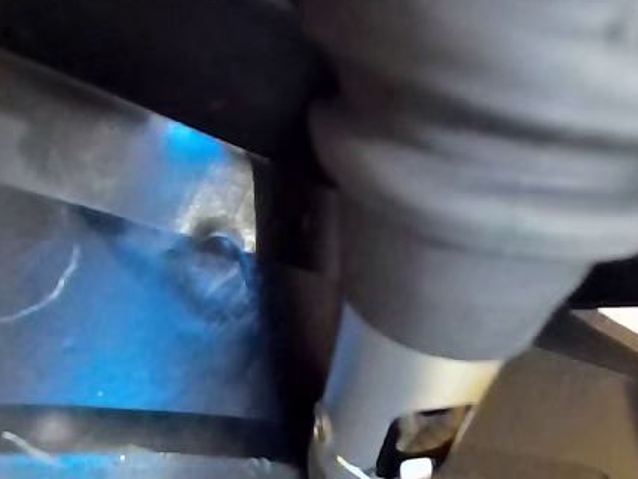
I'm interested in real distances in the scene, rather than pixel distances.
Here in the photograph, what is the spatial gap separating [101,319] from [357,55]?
7.2cm

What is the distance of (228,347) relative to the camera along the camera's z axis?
0.334 feet

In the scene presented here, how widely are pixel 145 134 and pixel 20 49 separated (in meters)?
0.029

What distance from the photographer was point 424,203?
0.065 meters

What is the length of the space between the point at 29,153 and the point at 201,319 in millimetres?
51

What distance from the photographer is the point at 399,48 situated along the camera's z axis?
0.216 ft

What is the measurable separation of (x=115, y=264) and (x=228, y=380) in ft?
0.118

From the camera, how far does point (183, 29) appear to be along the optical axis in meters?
0.090

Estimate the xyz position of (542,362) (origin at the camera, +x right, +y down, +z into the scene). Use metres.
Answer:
(0.082, 0.045, 0.162)

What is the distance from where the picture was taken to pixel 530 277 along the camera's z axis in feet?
0.222

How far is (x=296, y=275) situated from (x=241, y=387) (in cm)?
3.1

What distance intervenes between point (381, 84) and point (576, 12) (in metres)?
0.038

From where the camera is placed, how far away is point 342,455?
0.279ft

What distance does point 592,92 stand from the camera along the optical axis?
81 mm

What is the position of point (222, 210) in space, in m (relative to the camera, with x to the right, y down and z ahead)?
(-0.023, -0.007, 0.109)

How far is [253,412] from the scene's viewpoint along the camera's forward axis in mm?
99

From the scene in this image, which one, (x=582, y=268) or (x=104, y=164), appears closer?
(x=582, y=268)

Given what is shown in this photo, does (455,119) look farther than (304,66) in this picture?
No

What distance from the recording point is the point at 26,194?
9.7 cm

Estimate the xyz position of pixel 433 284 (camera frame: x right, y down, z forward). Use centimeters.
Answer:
(1.8, 0.7, 6.9)

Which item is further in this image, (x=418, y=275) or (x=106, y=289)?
(x=106, y=289)
